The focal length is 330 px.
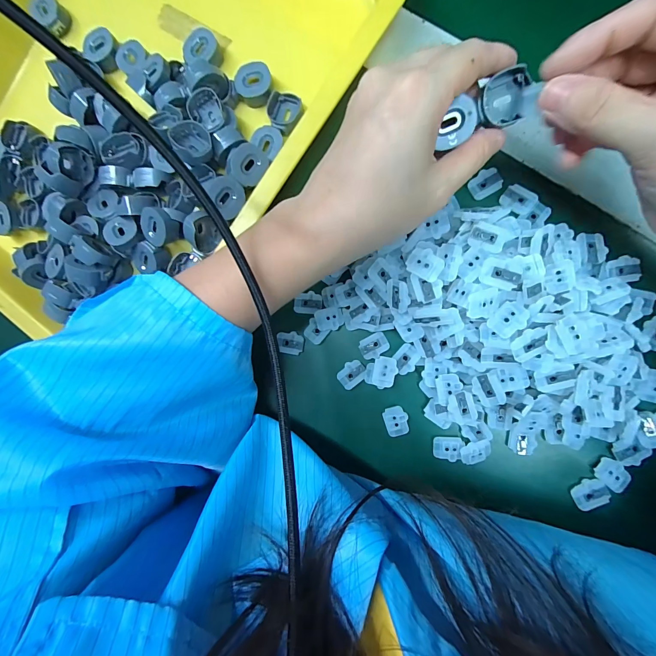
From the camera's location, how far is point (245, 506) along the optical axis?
0.181m

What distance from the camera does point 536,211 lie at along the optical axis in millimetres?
225

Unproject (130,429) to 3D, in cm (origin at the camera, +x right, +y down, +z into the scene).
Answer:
(-11.4, 5.9, 18.8)

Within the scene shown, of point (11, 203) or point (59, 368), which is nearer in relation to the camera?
point (59, 368)

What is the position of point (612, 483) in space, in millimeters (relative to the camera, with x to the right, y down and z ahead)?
(190, 104, 217)

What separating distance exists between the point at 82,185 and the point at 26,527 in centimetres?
23.5

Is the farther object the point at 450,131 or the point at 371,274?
the point at 371,274

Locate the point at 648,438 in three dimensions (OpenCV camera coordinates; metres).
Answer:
(0.205, 0.071, 0.208)

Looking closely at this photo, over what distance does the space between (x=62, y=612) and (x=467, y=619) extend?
16.8 cm

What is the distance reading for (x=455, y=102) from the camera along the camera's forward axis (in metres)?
0.172

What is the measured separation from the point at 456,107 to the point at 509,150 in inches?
3.32

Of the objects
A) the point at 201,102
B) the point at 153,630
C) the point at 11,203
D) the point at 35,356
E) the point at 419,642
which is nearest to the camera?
the point at 153,630

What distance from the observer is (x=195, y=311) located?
17.3 cm

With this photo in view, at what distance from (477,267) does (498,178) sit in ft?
0.271

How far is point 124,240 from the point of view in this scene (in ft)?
0.805

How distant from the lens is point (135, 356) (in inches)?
6.79

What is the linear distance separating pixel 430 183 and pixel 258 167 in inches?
5.09

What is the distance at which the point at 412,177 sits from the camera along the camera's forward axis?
0.153 m

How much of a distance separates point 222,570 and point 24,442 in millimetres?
108

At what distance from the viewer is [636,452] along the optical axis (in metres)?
0.214

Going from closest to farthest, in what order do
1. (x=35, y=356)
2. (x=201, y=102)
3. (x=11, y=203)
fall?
(x=35, y=356)
(x=201, y=102)
(x=11, y=203)

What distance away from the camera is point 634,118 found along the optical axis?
0.132 metres

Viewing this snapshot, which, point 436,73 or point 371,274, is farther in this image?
point 371,274
